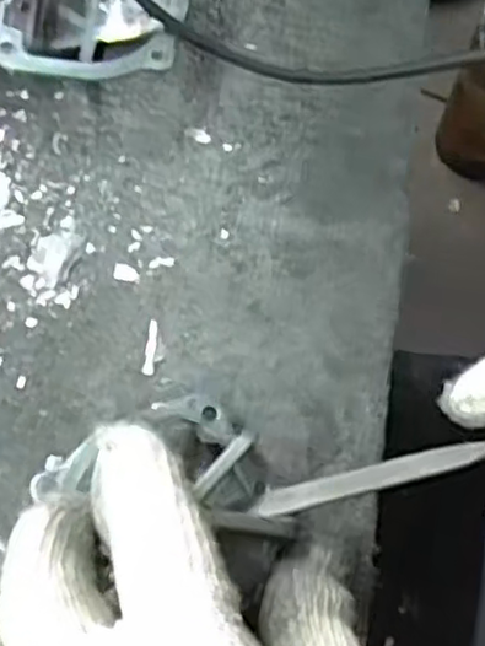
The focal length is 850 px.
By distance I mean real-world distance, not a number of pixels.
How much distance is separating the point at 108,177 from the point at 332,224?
98mm

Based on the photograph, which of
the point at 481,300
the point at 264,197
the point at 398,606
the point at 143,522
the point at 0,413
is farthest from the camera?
the point at 481,300

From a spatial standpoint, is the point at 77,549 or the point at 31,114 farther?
the point at 31,114

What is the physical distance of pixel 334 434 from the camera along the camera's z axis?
1.051 feet

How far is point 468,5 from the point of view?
1568mm

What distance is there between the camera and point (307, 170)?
36.5 cm

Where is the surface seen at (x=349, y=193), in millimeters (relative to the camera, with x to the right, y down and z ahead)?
(45, -55, 362)

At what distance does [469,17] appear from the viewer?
1.54 metres

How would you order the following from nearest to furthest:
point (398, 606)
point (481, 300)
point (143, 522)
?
point (143, 522)
point (398, 606)
point (481, 300)

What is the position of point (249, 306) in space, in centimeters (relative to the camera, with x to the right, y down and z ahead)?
(0.3, -0.7, 33.9)

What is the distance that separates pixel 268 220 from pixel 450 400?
11.7 cm

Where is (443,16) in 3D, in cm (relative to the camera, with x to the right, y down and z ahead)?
(37.4, -56.9, 157.0)

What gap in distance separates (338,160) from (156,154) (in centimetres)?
7.9

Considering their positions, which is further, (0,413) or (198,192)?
(198,192)

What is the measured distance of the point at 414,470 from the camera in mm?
274

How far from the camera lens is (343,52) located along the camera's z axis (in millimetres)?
396

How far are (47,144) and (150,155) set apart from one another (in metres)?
0.05

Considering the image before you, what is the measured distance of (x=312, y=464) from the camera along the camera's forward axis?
31.5 cm

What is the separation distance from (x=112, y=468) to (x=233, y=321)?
102mm

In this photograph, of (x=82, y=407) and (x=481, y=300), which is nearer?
(x=82, y=407)

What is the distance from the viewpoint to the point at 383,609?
0.44 meters

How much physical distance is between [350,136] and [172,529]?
20.8 cm

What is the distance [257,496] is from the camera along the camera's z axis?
10.91 inches
